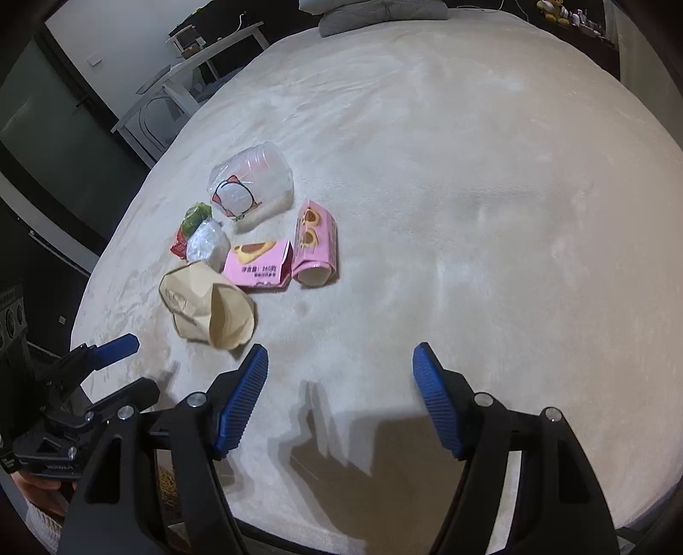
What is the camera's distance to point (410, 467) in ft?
0.437

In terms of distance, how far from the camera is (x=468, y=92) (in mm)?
266

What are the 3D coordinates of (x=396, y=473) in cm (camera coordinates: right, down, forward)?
(3.8, 12.3, 13.5)

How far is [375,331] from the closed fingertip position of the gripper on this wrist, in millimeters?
52

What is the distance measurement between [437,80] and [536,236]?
0.313m

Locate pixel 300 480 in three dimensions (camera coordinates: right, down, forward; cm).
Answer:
(-2.8, 14.7, 15.5)

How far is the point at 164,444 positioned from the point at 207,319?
121mm

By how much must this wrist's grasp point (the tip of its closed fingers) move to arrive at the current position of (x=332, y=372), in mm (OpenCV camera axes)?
(-5, 24, 43)

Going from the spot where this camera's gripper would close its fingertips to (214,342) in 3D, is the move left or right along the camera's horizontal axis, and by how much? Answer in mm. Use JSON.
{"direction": "left", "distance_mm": 91}

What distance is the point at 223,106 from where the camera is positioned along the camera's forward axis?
1.970 feet

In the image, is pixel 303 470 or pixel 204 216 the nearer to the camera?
pixel 303 470

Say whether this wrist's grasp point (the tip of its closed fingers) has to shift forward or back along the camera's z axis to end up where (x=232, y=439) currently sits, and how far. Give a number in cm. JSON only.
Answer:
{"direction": "back", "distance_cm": 6.2}

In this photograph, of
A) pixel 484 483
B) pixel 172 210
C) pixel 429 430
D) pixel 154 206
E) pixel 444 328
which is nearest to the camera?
pixel 484 483

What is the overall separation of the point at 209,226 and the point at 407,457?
27.1cm

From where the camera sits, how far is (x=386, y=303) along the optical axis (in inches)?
7.18

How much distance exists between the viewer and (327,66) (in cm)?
47.5

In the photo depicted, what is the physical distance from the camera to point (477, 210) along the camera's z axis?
0.189 meters

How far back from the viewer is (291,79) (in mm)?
503

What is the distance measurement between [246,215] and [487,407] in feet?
0.888

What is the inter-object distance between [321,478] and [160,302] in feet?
0.870

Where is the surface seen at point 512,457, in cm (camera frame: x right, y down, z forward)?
(11.3, 11.3, 11.4)

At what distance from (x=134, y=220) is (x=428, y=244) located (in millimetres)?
588

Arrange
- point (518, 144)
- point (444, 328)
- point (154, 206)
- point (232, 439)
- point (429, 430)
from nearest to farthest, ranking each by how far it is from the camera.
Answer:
1. point (232, 439)
2. point (429, 430)
3. point (444, 328)
4. point (518, 144)
5. point (154, 206)

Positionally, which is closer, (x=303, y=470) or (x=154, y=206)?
(x=303, y=470)

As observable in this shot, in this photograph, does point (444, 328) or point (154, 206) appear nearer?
point (444, 328)

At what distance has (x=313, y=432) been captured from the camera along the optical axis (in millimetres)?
162

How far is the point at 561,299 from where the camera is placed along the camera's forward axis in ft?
0.448
